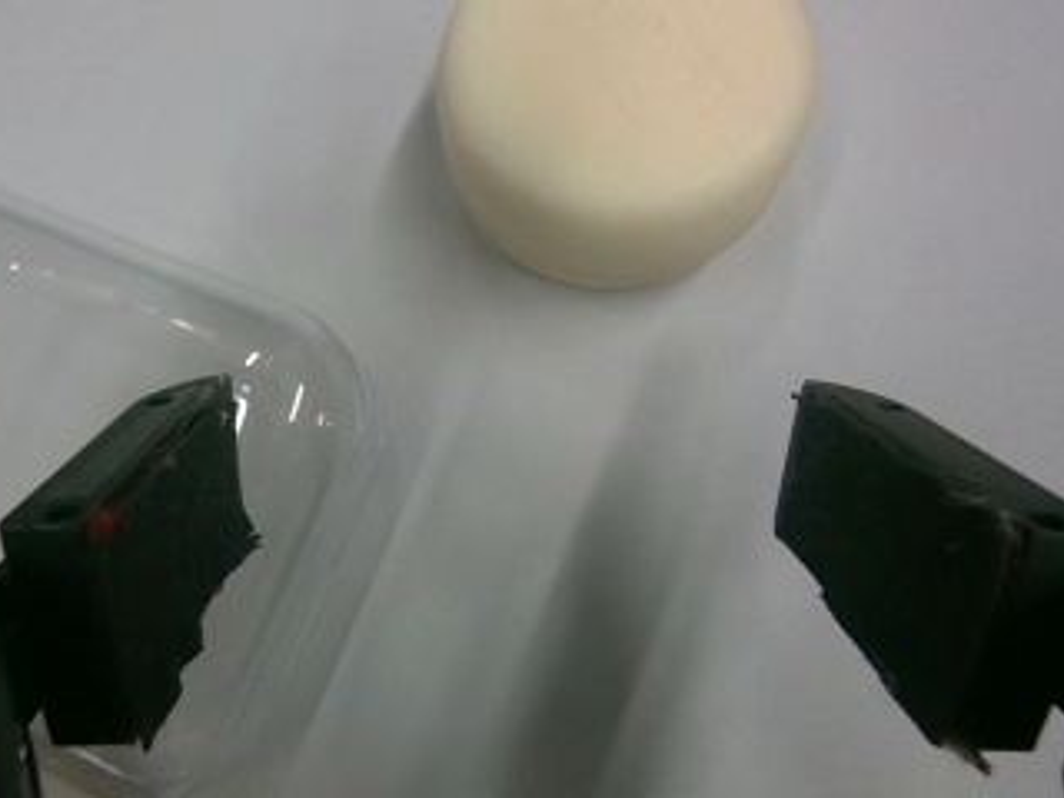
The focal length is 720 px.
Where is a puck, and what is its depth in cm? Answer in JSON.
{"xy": [623, 134], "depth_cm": 11.5}
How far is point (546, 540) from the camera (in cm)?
14.2
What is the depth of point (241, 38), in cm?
17.1
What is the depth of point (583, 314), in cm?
14.9
